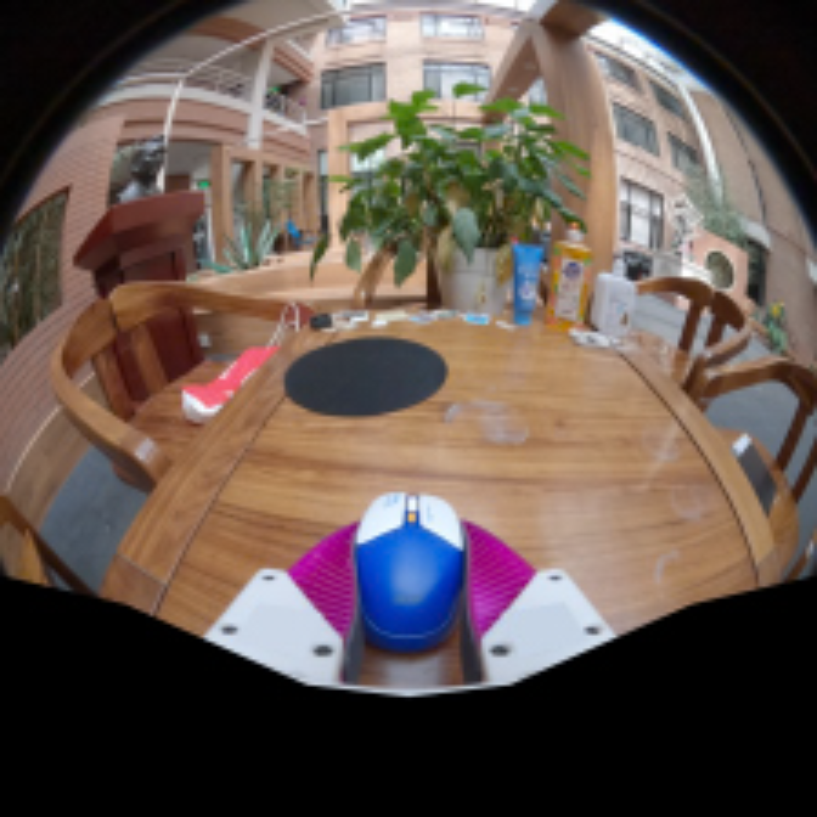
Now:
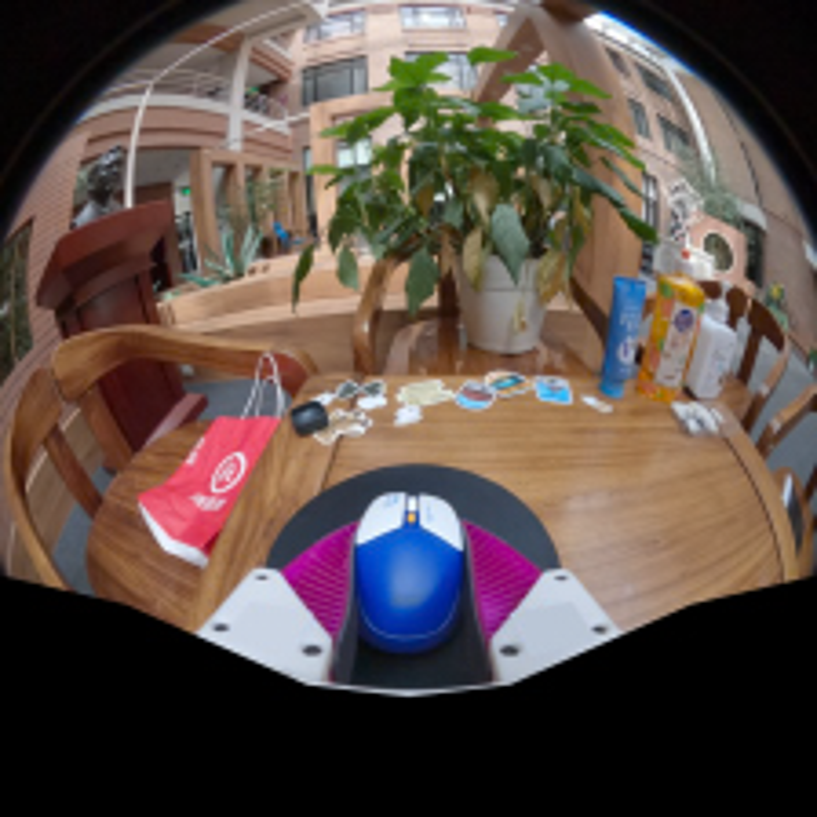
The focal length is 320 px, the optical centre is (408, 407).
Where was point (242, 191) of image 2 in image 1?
[259, 188]
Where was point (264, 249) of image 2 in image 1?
[276, 246]
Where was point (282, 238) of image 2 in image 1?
[294, 236]
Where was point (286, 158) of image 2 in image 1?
[301, 159]
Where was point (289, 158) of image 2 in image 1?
[305, 159]
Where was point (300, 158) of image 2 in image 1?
[315, 160]
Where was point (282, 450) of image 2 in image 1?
[302, 336]
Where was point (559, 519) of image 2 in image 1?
[454, 359]
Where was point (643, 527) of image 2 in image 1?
[513, 369]
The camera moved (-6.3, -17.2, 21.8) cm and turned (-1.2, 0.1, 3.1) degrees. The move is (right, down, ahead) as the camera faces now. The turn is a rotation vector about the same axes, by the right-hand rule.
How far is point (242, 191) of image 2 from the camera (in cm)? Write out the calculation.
Same point in image 1: (259, 188)
Lens distortion: too large to triangulate
Depth ≈ 400.8 cm
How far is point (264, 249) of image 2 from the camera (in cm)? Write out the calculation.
Same point in image 1: (276, 246)
Lens distortion: too large to triangulate
Depth ≈ 495.0 cm
